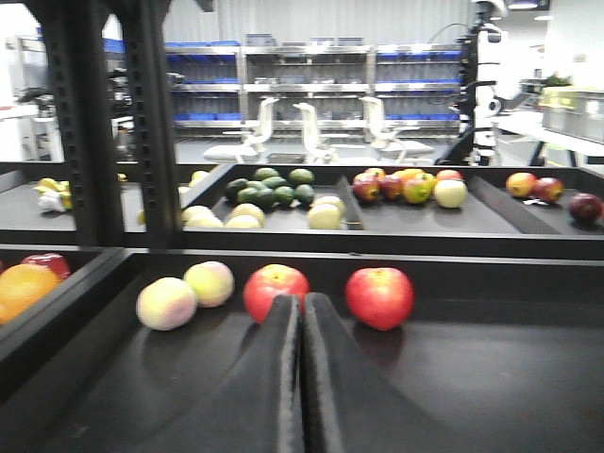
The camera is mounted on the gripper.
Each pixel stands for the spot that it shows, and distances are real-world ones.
The segment joining the spot at pixel (518,231) and the spot at pixel (280,349) has a length of 1168 millimeters.
The segment joining the spot at pixel (53,74) and the spot at pixel (514,196) has a length of 1244 millimeters.
The segment joining the spot at pixel (533,307) and the spot at pixel (50,293) has a length of 745 millimeters.
